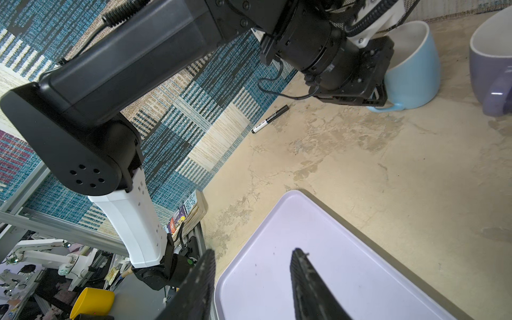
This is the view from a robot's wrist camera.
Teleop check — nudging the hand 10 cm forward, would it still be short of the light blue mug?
yes
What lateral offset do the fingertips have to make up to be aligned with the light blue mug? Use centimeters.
right: 22.8 cm
